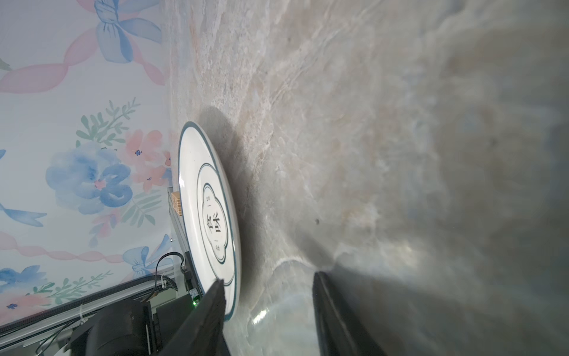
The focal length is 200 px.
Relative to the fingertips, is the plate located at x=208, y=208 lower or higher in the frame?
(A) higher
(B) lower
(A)

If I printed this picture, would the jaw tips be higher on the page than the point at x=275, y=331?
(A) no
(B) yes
(B)

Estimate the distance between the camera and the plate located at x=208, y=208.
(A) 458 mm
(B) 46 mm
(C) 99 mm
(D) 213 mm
(D)

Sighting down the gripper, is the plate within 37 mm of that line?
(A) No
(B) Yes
(A)

